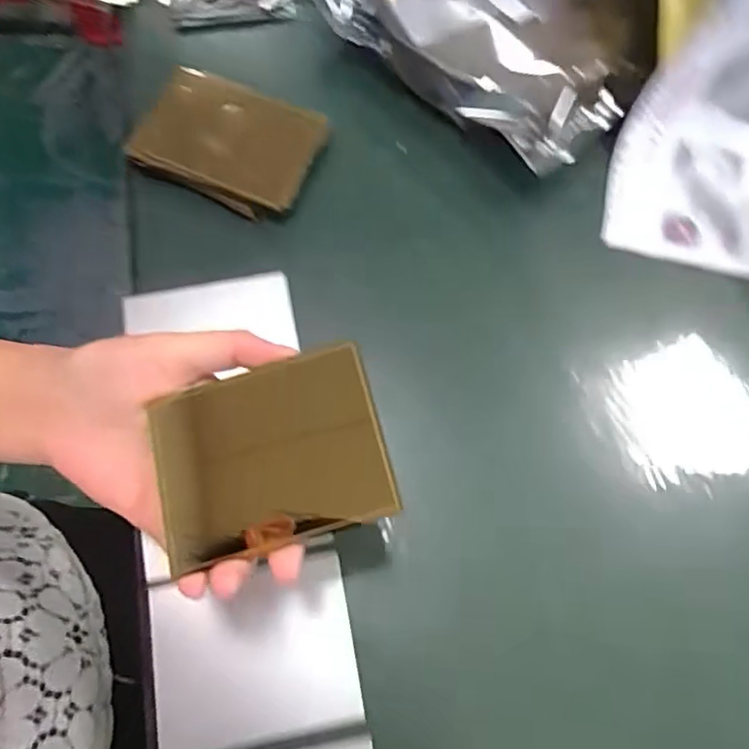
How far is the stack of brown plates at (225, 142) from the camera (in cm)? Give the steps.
Edges: (143, 116), (300, 191)
Physical size: about 11.9 cm
Apparent size = sqrt((300 - 143)^2 + (191 - 116)^2) = 174 px
Focal length: about 620 px
Depth = focal length * physical size / apparent size = 620 * 11.9 / 174 = 42.4 cm
